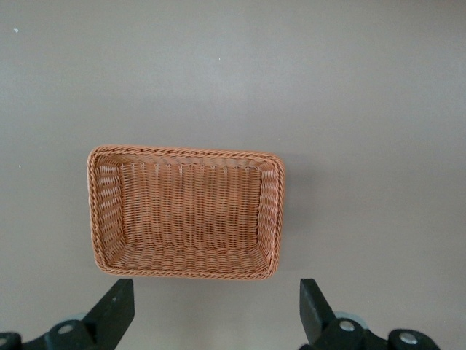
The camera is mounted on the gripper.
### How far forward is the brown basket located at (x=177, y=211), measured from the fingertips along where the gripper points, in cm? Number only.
39.6

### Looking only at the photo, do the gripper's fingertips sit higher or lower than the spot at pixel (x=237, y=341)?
higher

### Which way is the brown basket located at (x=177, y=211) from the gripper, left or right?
left

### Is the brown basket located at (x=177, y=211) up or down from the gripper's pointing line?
down

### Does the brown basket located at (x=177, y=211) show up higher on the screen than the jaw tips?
yes

